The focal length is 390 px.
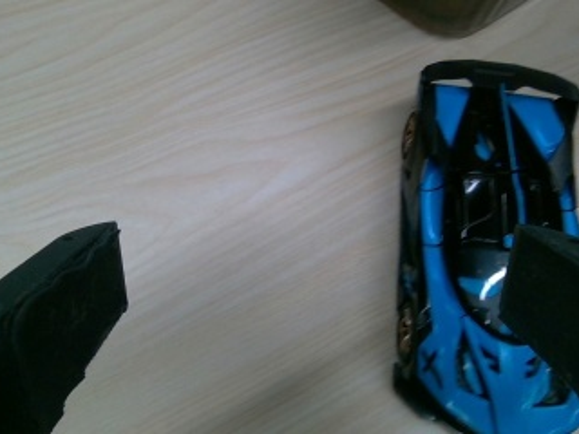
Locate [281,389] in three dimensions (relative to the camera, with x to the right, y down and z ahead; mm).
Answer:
(-3, 65, 147)

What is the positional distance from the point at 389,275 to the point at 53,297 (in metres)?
0.133

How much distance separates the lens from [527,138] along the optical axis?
0.164 metres

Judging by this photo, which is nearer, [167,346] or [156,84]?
[167,346]

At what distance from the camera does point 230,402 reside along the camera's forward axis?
0.474 ft

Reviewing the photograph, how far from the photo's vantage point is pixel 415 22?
237 mm

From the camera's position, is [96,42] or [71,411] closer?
[71,411]

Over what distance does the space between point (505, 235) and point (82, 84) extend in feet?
0.701

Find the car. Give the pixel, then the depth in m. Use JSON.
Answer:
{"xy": [480, 245], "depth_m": 0.147}

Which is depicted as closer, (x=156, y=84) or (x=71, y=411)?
(x=71, y=411)

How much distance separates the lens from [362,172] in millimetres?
190

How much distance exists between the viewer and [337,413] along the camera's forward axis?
14.5 cm

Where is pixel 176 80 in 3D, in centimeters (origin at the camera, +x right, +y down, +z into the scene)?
(-6.1, -7.4, 20.9)

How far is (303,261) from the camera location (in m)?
0.169

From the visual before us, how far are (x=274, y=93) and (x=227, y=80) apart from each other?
0.088ft

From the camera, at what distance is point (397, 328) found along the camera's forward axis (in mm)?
156

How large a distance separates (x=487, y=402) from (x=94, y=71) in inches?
9.24

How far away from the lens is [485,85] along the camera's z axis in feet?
0.571
